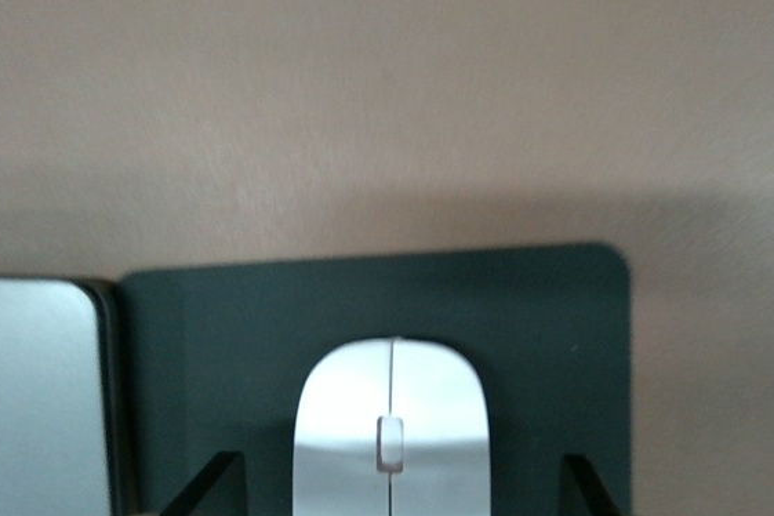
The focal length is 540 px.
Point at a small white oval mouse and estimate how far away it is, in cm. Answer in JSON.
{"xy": [391, 431], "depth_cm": 15.5}
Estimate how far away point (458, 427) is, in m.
0.157
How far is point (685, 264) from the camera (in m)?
0.166
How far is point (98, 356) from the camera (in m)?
0.155
